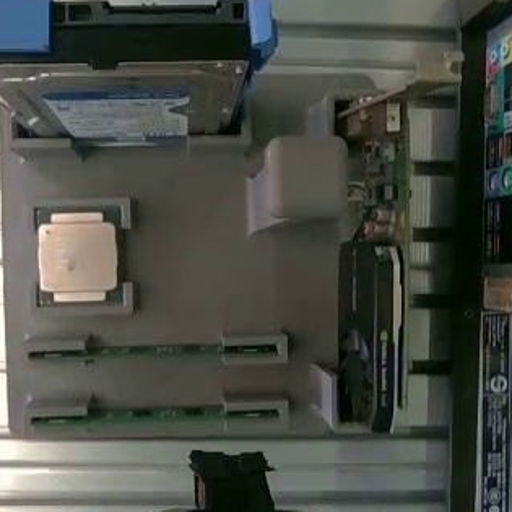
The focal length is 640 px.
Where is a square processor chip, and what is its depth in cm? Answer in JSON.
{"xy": [83, 256], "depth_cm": 35.4}
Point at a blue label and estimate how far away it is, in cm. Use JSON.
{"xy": [117, 114], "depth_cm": 28.7}
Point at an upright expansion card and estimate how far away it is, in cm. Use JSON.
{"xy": [376, 340], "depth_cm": 30.2}
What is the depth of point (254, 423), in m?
0.356
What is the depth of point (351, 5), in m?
0.378
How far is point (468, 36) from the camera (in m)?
0.361
